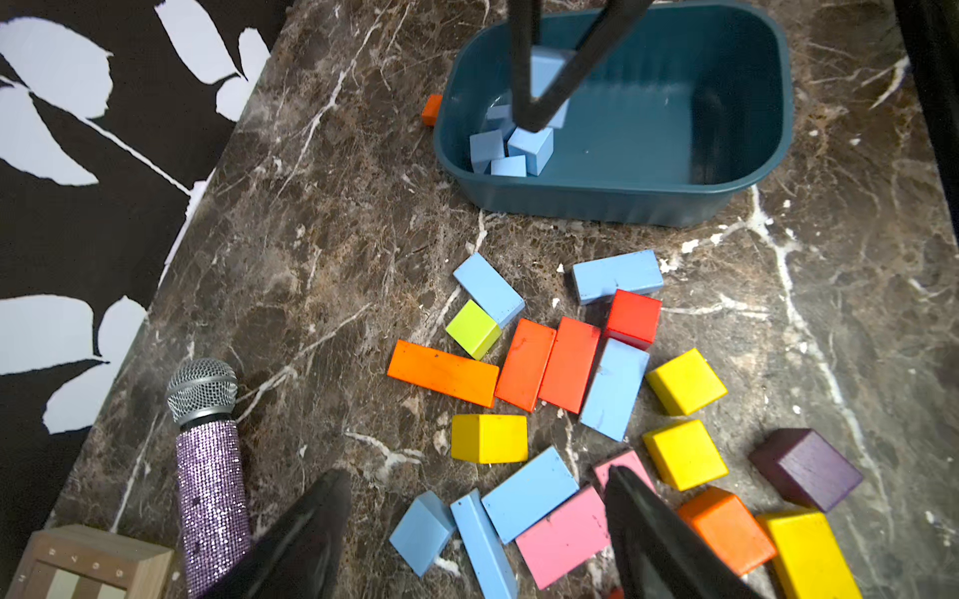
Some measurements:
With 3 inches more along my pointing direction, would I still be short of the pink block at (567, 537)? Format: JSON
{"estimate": false}
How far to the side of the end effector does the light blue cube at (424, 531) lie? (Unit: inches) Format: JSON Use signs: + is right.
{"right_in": -1}
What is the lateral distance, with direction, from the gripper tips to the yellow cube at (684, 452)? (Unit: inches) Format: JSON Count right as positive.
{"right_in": 5}
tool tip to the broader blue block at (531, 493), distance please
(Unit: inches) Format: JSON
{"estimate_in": 6}
